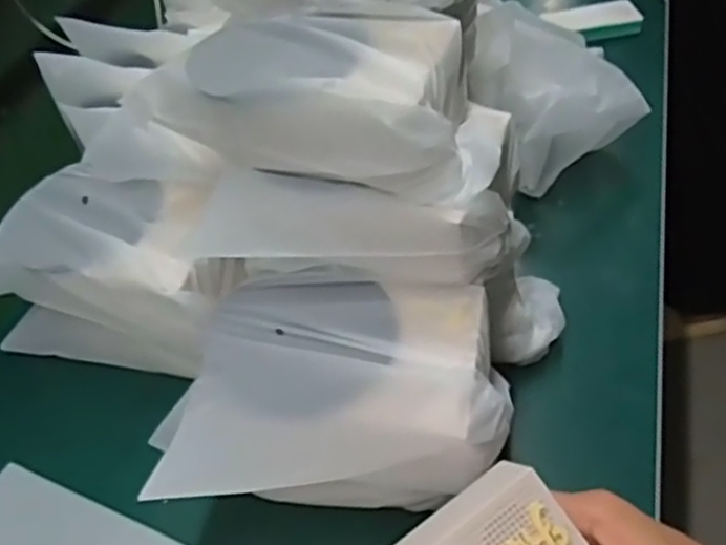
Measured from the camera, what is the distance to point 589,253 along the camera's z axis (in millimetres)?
526

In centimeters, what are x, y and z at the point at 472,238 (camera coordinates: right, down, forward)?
(5.5, -1.7, 37.1)

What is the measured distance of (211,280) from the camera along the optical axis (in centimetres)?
42.6

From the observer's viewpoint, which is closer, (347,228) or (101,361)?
(347,228)

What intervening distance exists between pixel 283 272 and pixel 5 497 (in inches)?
8.16

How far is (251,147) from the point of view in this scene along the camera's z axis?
38.8 cm

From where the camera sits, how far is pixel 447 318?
376mm

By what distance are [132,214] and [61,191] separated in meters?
0.056

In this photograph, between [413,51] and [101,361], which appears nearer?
[413,51]

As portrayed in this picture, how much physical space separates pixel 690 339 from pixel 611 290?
0.871 m

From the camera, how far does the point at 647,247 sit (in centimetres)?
52.3

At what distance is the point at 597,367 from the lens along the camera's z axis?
45.8 centimetres

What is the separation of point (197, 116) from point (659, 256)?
32.4 cm

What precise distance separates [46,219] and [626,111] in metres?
0.413

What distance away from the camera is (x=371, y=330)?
0.375 m

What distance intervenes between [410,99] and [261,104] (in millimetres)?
74

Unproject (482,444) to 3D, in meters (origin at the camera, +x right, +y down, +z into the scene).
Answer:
(0.054, 0.078, 0.341)

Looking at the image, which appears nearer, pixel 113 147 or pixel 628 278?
pixel 113 147

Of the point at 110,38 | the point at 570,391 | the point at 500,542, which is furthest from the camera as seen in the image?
the point at 110,38

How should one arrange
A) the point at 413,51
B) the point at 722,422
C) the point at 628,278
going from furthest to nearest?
the point at 722,422, the point at 628,278, the point at 413,51

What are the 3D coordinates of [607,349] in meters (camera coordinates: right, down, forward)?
(0.152, 0.047, 0.464)

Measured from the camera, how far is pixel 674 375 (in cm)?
123.4

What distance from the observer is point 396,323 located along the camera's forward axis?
37.7 centimetres
